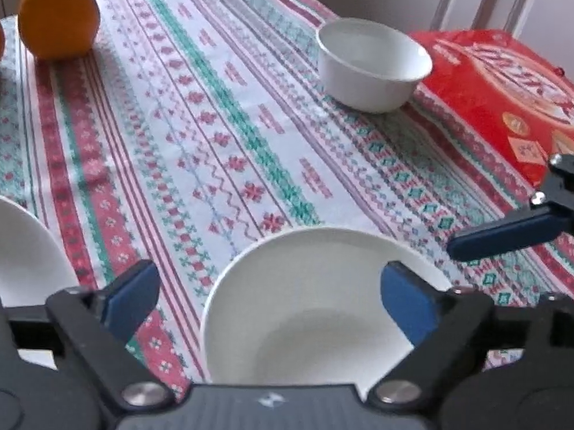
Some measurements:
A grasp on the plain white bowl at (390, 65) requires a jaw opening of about 8.6 centimetres.
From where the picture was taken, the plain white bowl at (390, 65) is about 40.4 centimetres away.
